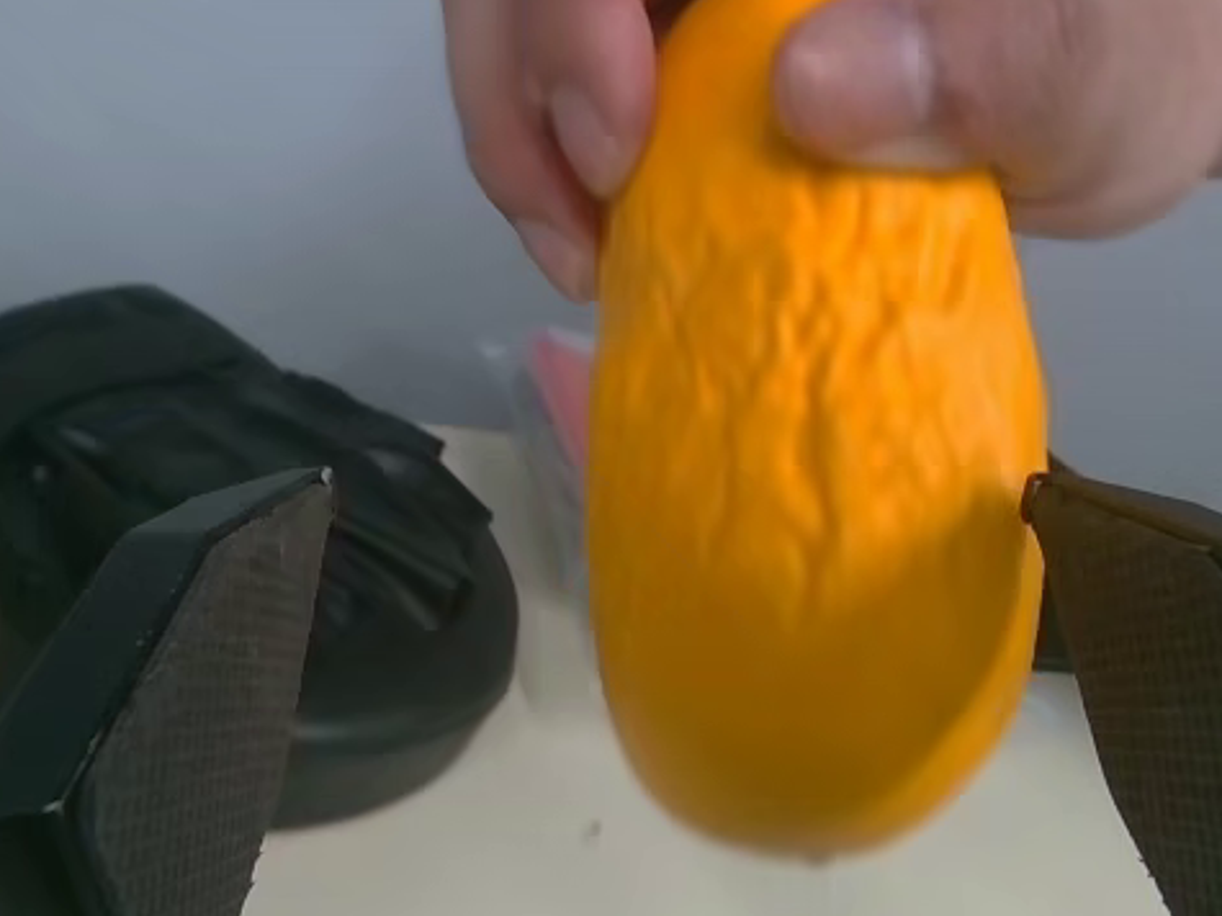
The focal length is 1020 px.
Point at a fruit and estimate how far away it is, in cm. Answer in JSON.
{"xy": [819, 400], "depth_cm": 10.0}
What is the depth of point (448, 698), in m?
0.34
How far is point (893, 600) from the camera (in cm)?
9.6
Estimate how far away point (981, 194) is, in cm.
11.5
